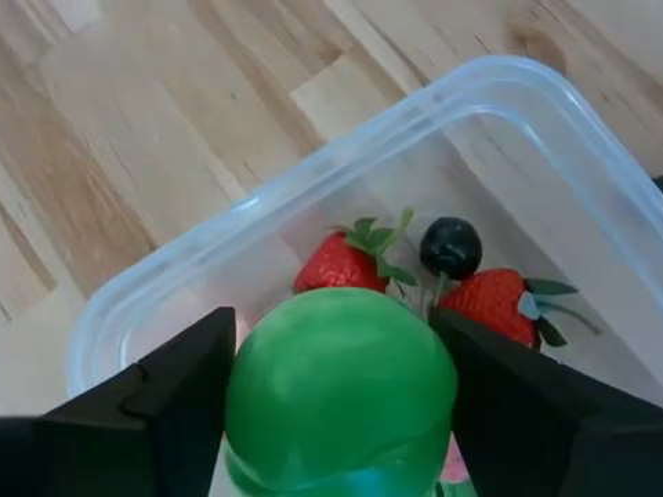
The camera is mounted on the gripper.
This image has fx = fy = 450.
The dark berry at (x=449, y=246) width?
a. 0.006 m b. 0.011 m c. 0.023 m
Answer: c. 0.023 m
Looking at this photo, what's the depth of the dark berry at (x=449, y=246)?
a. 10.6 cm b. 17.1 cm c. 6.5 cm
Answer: b. 17.1 cm
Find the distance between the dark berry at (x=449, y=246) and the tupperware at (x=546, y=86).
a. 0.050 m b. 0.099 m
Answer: b. 0.099 m
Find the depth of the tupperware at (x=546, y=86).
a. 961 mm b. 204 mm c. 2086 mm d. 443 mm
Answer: b. 204 mm
